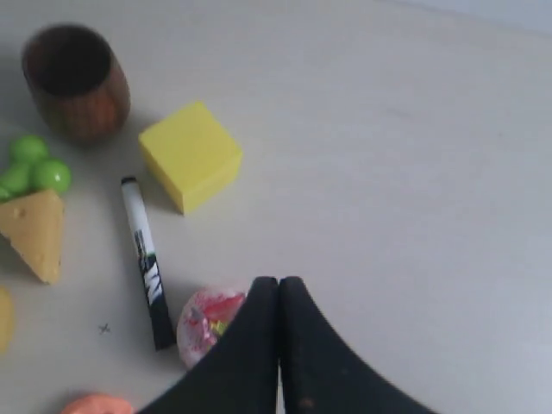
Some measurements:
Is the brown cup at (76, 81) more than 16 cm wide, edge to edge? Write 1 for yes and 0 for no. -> 0
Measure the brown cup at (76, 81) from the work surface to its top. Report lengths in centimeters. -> 7.6 cm
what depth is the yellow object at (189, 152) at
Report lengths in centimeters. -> 33.5 cm
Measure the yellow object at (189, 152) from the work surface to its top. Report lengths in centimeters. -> 5.8 cm
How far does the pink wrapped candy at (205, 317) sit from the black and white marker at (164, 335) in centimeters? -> 4.9 cm
